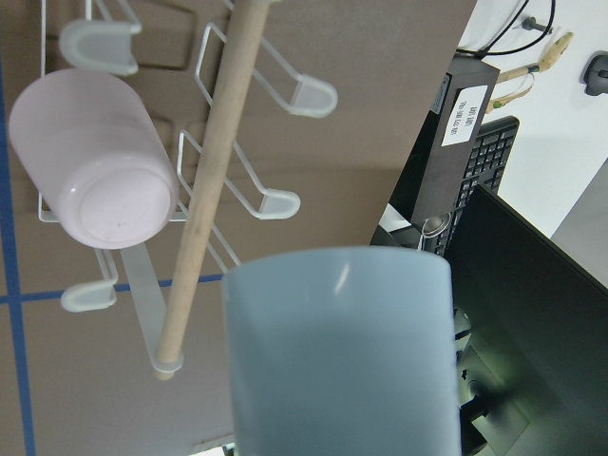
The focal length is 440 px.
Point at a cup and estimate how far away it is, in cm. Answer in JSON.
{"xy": [85, 140], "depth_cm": 20.2}
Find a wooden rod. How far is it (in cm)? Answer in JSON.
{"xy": [248, 19], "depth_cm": 17.0}
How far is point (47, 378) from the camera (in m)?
0.475
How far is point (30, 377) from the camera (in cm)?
46.5
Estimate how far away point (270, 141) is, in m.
0.420
